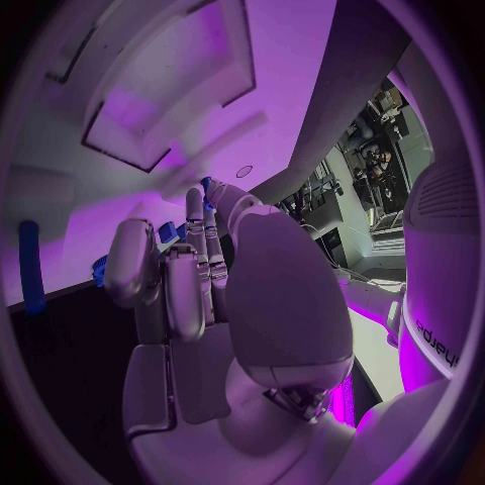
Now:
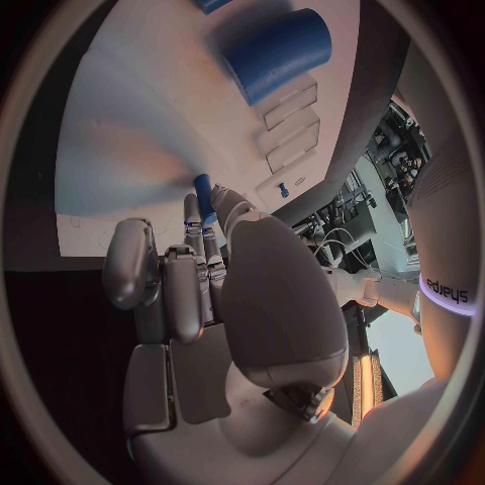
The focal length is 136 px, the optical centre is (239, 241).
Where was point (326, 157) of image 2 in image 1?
[292, 133]
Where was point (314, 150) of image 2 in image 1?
[267, 115]
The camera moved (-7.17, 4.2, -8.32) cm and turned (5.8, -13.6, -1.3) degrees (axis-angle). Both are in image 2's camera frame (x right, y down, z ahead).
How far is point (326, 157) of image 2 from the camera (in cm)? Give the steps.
Match in image 1: (292, 133)
Lens distortion: too large to triangulate
Depth ≈ 21.1 cm
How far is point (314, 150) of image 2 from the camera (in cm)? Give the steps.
Match in image 1: (267, 115)
Lens distortion: too large to triangulate
Depth ≈ 17.5 cm
